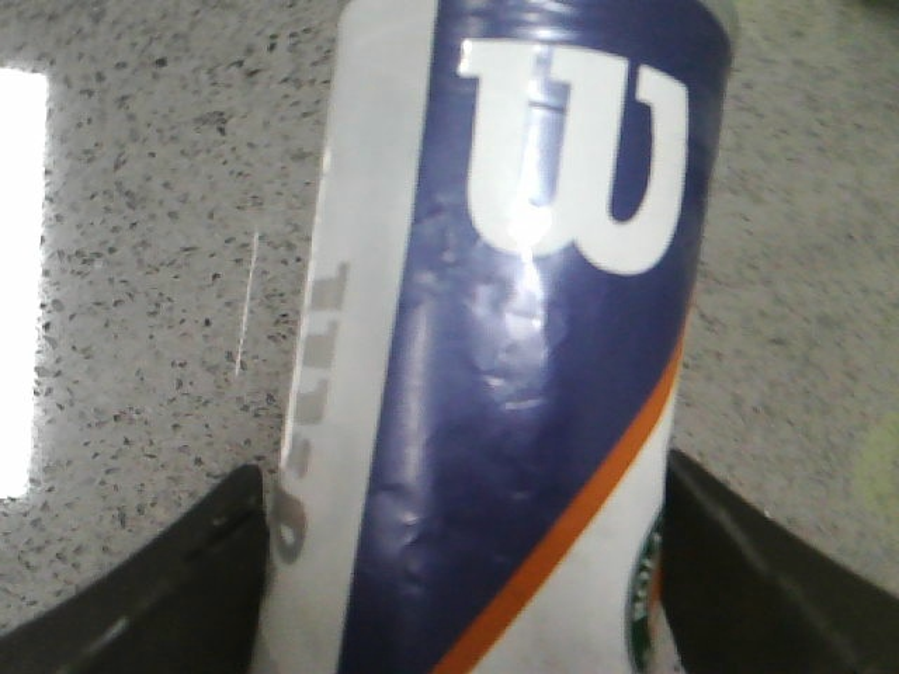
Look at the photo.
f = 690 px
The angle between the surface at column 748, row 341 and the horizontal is 0 degrees.
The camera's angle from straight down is 22 degrees.
